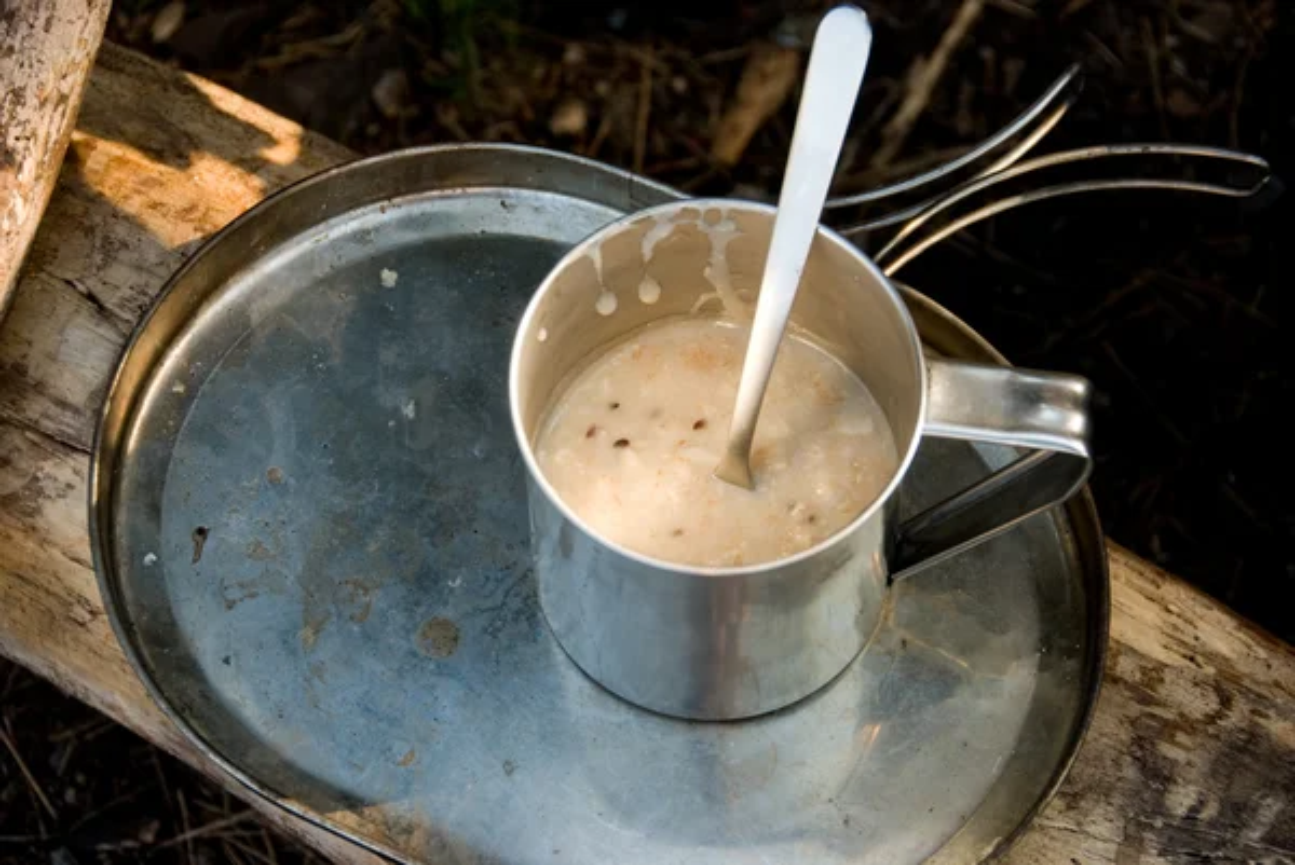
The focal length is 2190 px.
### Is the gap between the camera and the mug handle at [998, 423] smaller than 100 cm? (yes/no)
Yes.

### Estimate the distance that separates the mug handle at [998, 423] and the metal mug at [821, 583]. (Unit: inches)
Roughly 1.9 in.

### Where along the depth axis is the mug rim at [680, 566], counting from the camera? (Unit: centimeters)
It's roughly 42.4 cm from the lens.

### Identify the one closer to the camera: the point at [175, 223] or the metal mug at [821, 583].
The metal mug at [821, 583], it seems.

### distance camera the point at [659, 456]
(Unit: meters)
The point at [659, 456] sits about 0.486 m away.

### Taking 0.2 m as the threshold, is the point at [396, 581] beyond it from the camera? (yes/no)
Yes.

